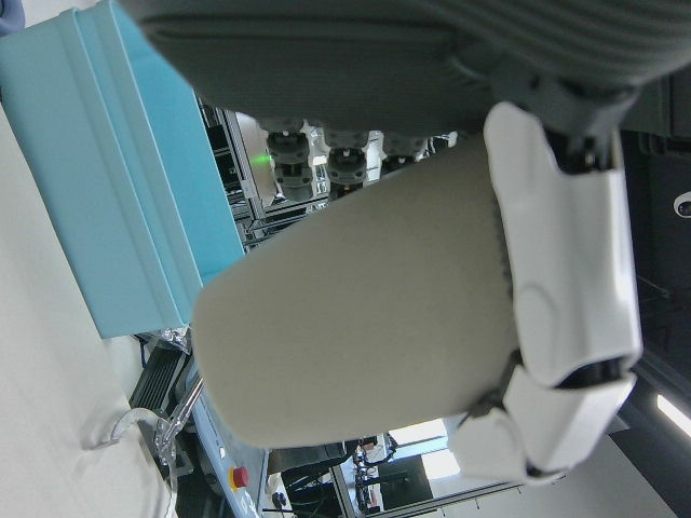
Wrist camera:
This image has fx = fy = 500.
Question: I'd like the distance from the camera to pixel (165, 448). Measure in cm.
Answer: I'd say 55.7 cm.

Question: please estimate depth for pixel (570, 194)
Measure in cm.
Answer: About 7.3 cm from the camera.

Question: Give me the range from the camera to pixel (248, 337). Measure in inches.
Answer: 4.6 in or so.

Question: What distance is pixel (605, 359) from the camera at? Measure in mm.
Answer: Close to 79 mm.

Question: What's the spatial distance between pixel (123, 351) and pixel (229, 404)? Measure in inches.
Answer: Somewhere around 26.1 in.

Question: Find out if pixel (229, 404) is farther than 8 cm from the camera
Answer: yes

